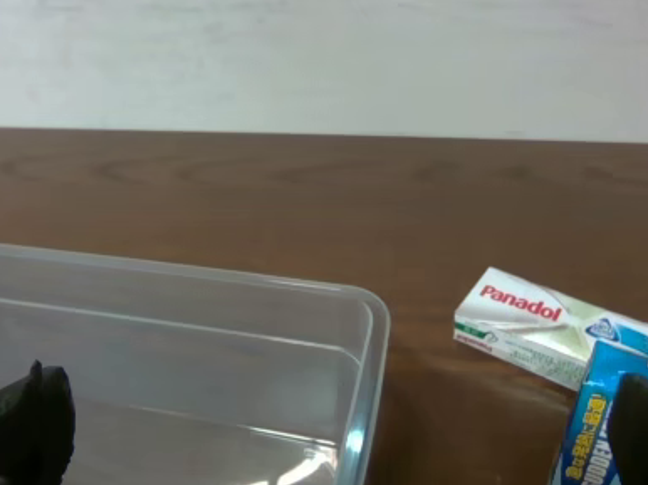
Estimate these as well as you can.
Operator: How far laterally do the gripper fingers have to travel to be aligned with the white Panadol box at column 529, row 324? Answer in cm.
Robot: Right 10.9 cm.
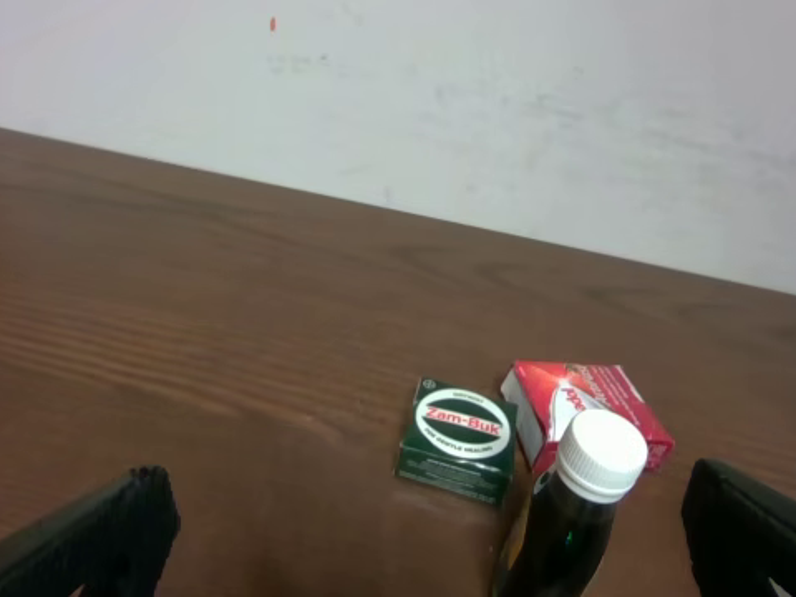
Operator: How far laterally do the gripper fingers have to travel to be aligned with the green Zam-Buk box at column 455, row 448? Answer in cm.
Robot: Right 2.1 cm.
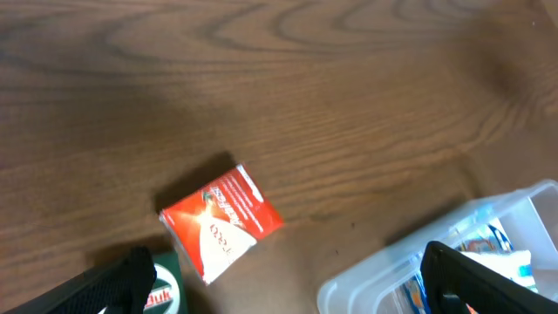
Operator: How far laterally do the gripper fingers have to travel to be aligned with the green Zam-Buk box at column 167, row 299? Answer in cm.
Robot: Left 8.6 cm.
